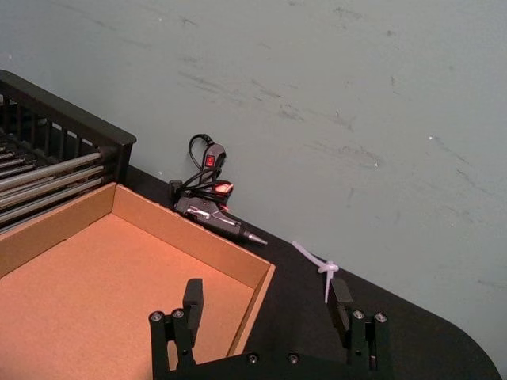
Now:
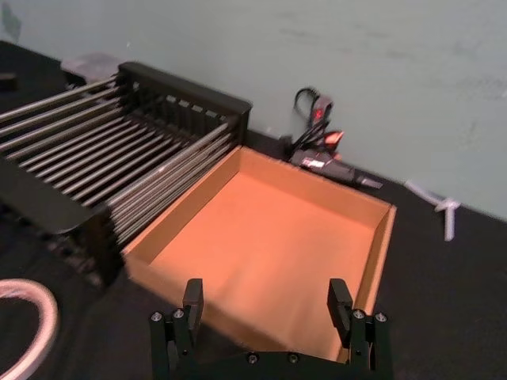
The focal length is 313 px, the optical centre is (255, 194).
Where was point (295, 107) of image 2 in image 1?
[189, 153]
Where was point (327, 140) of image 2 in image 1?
[216, 190]
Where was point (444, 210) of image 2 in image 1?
[326, 272]
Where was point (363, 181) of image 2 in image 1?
[248, 237]
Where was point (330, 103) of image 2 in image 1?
[223, 152]
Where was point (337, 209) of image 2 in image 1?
[217, 264]
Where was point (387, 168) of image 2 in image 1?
[276, 226]
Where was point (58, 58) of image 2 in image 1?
out of view
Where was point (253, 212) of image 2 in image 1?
[116, 260]
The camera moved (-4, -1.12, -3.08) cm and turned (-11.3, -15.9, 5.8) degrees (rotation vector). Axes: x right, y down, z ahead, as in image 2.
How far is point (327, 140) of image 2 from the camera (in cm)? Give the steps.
Same point in image 1: (216, 190)
Lens distortion: small
Without the rotation = (216, 190) rotated by (11.3, 15.9, -5.8) degrees = (300, 126)
Disparity in x = 300 - 327 = -27 px
Pixels from centre = 300 - 255 = 45 px
Depth = (focal length * move right - pixels from centre * move ahead) / disparity = (313 * (-4) - 45 * (-3.08)) / (-27) = (-1252 - (-138.6)) / (-27) = -1113.4 / (-27) = 41.2 cm
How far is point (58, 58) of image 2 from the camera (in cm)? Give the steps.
Same point in image 1: out of view, so can't triangulate
Depth by eye: about 66.7 cm
